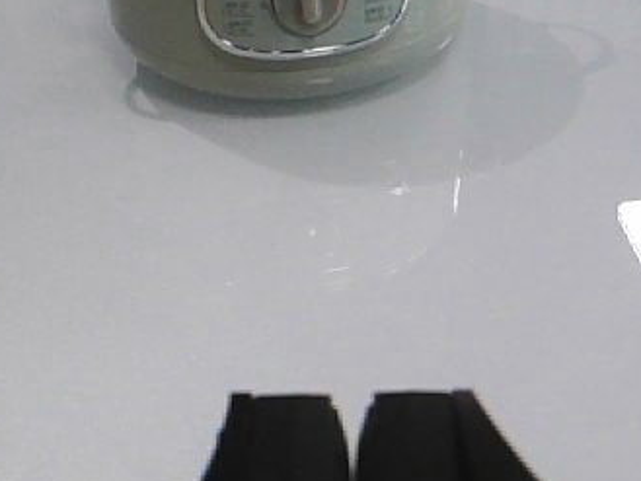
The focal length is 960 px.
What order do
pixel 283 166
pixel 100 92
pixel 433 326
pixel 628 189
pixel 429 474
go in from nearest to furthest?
pixel 429 474 < pixel 433 326 < pixel 628 189 < pixel 283 166 < pixel 100 92

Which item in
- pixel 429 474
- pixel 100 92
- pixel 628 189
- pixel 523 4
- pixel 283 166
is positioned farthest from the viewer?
pixel 523 4

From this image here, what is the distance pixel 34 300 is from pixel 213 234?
0.095m

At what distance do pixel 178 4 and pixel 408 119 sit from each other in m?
0.155

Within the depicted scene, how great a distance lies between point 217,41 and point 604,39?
284 millimetres

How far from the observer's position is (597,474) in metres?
0.375

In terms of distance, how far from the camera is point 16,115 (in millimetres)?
625

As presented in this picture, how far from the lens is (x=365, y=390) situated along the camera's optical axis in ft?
1.350

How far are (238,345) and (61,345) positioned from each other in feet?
0.274

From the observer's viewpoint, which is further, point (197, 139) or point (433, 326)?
point (197, 139)

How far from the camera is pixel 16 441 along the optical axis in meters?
0.407

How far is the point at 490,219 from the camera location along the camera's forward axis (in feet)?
1.651

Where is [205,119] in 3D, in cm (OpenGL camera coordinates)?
(-7.3, 7.7, -60.6)

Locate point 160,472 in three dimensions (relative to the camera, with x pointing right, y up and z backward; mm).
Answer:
(-64, -92, -389)

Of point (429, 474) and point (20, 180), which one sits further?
point (20, 180)

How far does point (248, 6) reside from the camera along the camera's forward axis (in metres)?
0.538

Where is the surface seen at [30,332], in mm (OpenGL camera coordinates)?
(-137, -43, -459)

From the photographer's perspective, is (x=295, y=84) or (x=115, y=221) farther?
(x=295, y=84)

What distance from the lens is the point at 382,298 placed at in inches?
17.95

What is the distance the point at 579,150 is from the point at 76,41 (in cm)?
37.5

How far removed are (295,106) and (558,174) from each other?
17.6 centimetres

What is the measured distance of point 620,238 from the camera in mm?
487

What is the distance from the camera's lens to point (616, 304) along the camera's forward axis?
1.468ft
